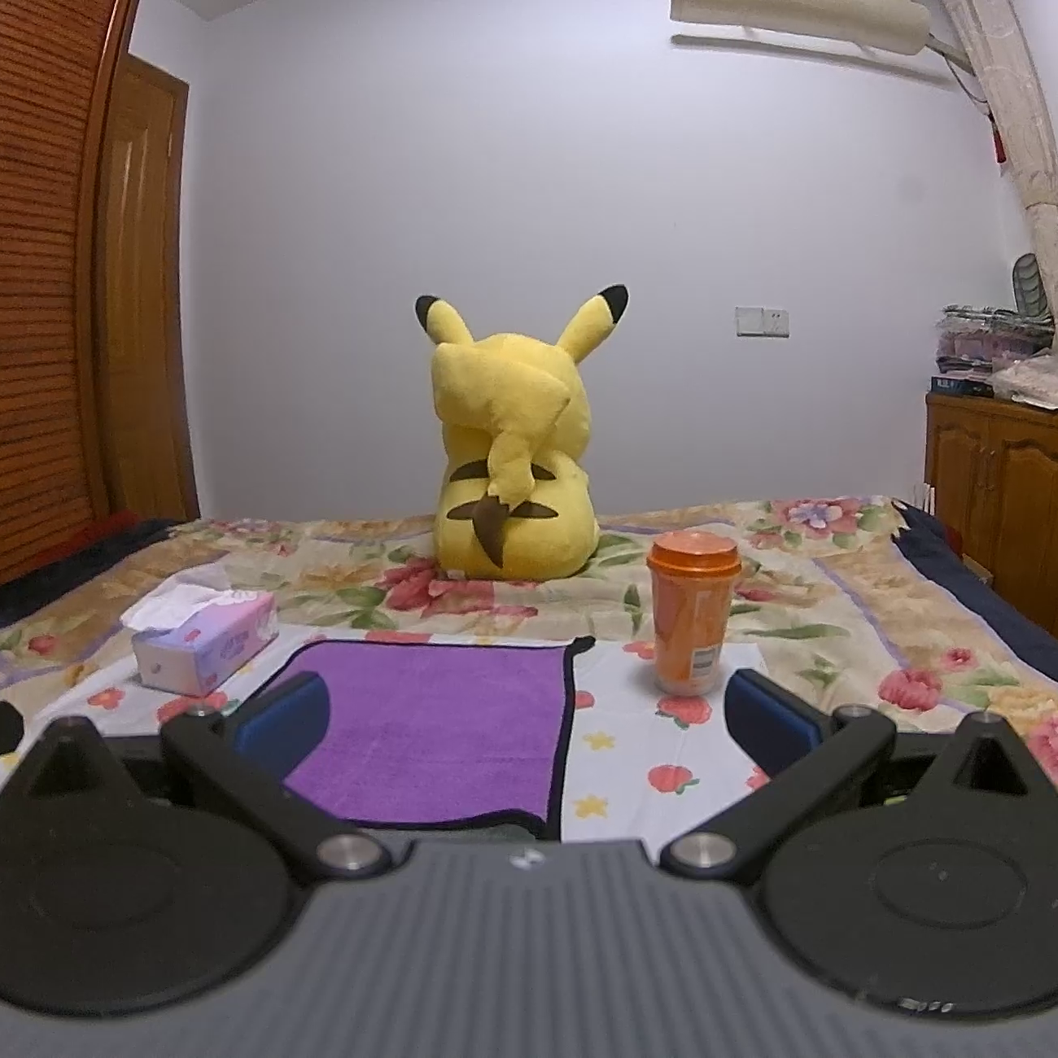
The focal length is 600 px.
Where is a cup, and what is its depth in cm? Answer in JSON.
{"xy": [692, 623], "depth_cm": 48.0}
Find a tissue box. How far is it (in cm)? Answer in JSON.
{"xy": [206, 644], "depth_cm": 50.6}
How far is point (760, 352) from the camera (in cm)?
167.1
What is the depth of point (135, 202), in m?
1.457
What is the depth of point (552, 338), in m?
1.733
